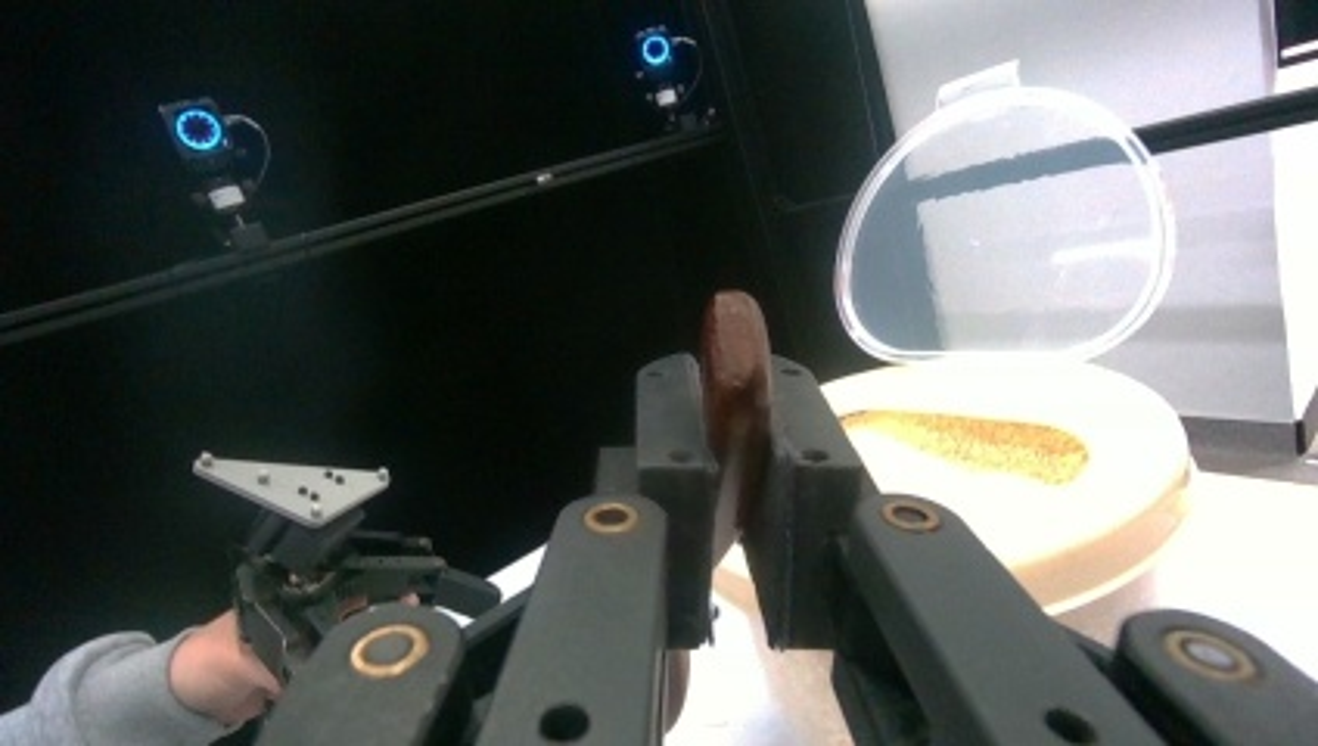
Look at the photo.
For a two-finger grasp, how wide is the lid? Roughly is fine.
6 in.
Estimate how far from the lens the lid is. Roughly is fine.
12 in.
